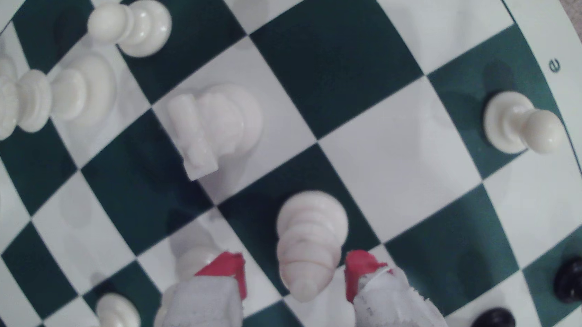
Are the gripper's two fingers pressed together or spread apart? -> Spread apart
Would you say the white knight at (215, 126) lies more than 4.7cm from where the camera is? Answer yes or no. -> Yes.
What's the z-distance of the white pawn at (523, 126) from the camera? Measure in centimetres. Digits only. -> 9.6
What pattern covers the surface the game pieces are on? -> It has a checkered pattern of dark green and white squares.
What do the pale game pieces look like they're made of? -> They seem to be made of smooth plastic.
